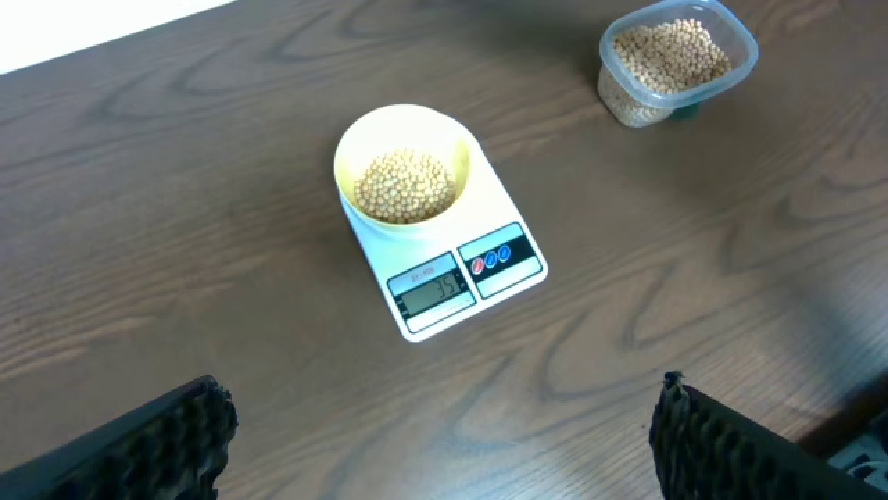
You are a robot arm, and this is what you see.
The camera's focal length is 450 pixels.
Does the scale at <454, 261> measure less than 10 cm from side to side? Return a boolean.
False
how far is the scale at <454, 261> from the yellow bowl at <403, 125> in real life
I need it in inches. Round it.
5 in.
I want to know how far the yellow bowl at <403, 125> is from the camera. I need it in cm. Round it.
42 cm.
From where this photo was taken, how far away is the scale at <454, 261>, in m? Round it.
0.42 m.
